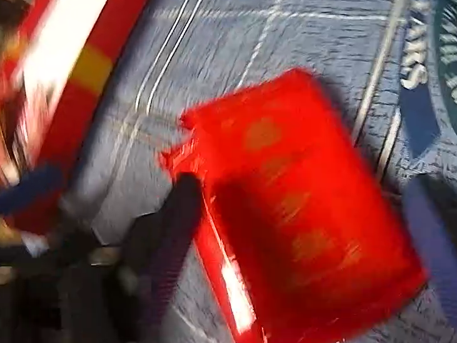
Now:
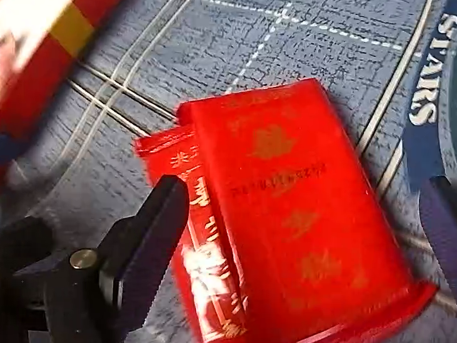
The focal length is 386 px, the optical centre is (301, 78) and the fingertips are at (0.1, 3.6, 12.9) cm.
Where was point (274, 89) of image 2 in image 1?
[264, 82]
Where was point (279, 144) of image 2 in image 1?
[269, 135]
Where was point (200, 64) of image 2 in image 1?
[208, 74]
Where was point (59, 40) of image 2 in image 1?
[81, 80]
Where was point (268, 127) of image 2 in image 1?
[258, 120]
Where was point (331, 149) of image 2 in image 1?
[319, 130]
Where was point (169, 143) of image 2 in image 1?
[187, 152]
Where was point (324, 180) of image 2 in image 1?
[314, 161]
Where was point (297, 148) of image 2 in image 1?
[286, 135]
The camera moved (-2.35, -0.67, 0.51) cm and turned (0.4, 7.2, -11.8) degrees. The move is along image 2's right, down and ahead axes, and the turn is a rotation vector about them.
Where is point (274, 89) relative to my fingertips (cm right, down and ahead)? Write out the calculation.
Match in image 1: (264, 82)
Lens distortion: small
With the camera's turn undone = (264, 82) rotated by (-0.4, -7.2, 11.8) degrees = (214, 72)
Disparity in x = 214 - 274 = -60 px
Pixels from centre = 214 - 301 = -87 px
Depth = (focal length * move right - pixels from centre * move ahead) / disparity = (386 * (-2.35) - (-87) * 0.51) / (-60) = (-907.1 - (-44.37)) / (-60) = -862.73 / (-60) = 14.4 cm
Right of the camera = (x - centre x) * depth / focal length = (274 - 301) * 14.4 / 386 = -1.0 cm
Down from the camera = (y - centre y) * depth / focal length = (89 - 78) * 14.4 / 386 = 0.4 cm
From the fingertips = (right, down, depth) - fingertips = (-1.0, 0.4, 14.4) - (0.1, 3.6, 12.9) = (-1.1, -3.2, 1.5) cm
Between the fingers? no
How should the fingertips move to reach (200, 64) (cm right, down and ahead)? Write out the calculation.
Match in image 1: (208, 74)
Lens distortion: small
With the camera's turn undone = (208, 74) rotated by (-0.4, -7.2, 11.8) degrees = (158, 52)
Disparity in x = 158 - 200 = -42 px
Pixels from centre = 158 - 301 = -143 px
Depth = (focal length * move right - pixels from centre * move ahead) / disparity = (386 * (-2.35) - (-143) * 0.51) / (-42) = (-907.1 - (-72.93)) / (-42) = -834.17 / (-42) = 19.9 cm
Right of the camera = (x - centre x) * depth / focal length = (200 - 301) * 19.9 / 386 = -5.2 cm
Down from the camera = (y - centre y) * depth / focal length = (64 - 78) * 19.9 / 386 = -0.7 cm
From the fingertips = (right, down, depth) - fingertips = (-5.2, -0.7, 19.9) - (0.1, 3.6, 12.9) = (-5.3, -4.3, 7.0) cm
Between the fingers? no
